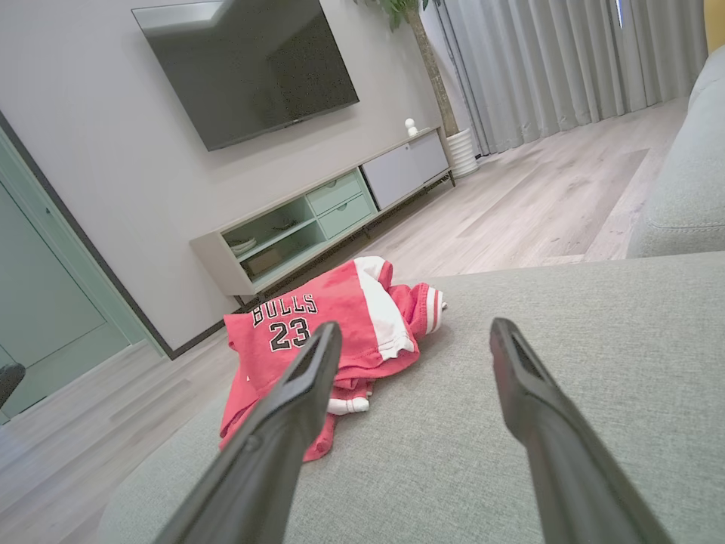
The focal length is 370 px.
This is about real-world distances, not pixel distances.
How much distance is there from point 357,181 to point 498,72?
2.062m

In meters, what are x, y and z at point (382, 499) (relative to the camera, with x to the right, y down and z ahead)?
(0.012, 0.144, 0.226)

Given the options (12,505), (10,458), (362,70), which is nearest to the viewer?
(12,505)

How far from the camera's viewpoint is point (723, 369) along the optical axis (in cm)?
18.2

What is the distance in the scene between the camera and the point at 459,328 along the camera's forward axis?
357mm

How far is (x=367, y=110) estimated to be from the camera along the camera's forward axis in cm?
299.5

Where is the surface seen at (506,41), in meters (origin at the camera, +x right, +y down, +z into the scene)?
(1.269, -2.041, 3.290)

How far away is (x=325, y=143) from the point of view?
2750mm

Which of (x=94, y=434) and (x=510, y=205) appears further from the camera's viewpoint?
(x=510, y=205)

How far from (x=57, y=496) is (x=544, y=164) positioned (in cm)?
298.5

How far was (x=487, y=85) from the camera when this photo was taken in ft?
11.677

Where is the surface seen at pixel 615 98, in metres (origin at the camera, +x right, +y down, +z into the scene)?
(2.055, -1.427, 2.888)

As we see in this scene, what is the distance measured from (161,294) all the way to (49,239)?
1.180 meters

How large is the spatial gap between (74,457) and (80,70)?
1737 millimetres

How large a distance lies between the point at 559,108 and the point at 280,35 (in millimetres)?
2363

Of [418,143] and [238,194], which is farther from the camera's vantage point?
[418,143]

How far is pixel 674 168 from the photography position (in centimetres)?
57.2

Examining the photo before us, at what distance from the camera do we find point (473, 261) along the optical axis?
59.11 inches

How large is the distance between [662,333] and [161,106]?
245.7 centimetres

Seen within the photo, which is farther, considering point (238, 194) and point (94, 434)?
point (238, 194)

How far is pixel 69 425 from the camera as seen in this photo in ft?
6.439

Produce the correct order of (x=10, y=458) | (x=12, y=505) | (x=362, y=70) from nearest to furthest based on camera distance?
(x=12, y=505) → (x=10, y=458) → (x=362, y=70)

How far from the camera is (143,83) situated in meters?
2.097
